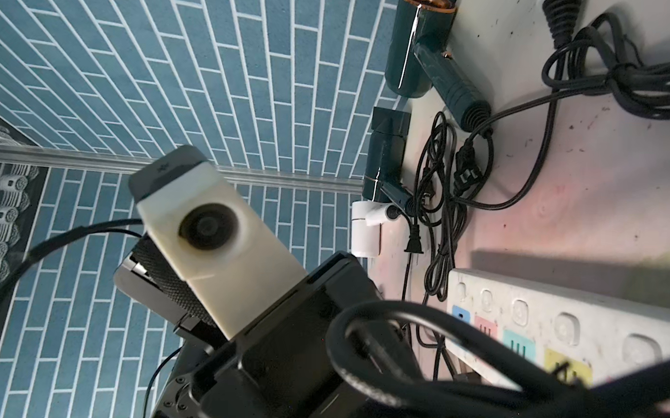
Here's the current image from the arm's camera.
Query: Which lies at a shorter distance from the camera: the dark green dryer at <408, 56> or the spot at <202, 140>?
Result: dark green dryer at <408, 56>
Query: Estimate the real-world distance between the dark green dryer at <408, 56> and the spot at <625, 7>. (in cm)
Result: 28.4
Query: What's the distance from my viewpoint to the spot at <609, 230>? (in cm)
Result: 17.8
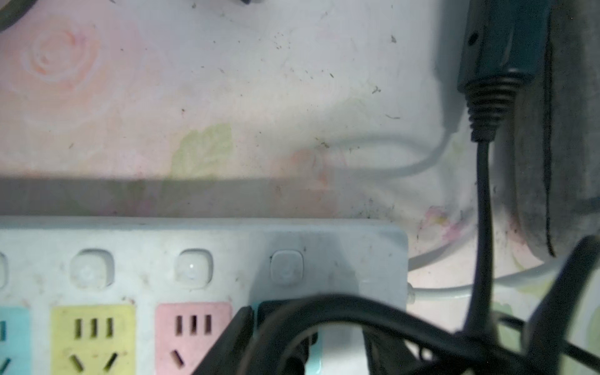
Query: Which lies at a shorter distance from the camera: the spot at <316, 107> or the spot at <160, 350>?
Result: spot at <160, 350>
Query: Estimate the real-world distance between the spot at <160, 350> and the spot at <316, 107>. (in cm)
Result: 13.7
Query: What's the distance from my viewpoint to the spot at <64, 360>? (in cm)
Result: 8.9
